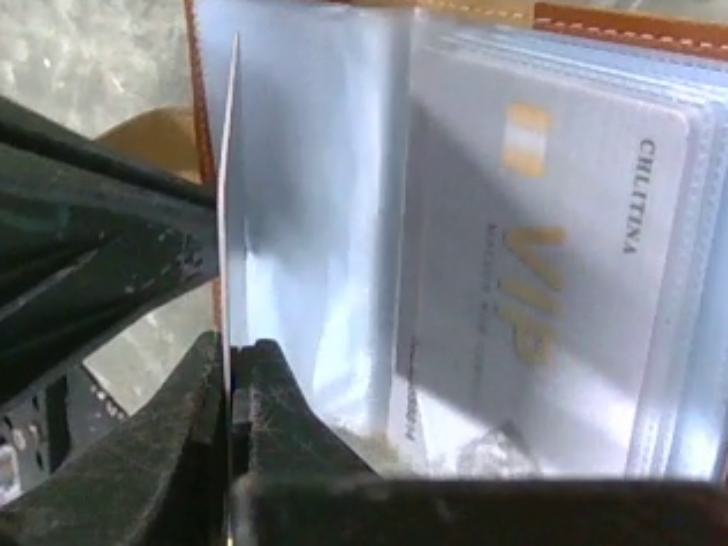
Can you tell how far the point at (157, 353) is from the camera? 0.298 m
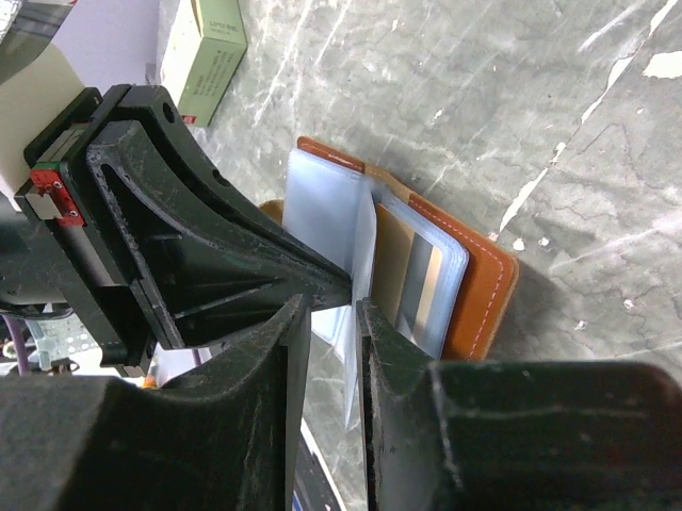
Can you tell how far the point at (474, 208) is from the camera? 0.150 m
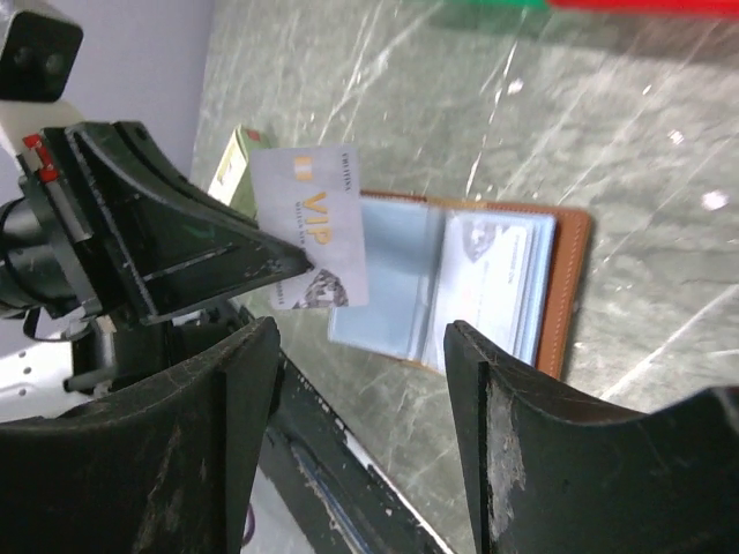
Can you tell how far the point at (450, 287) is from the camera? 0.255 m
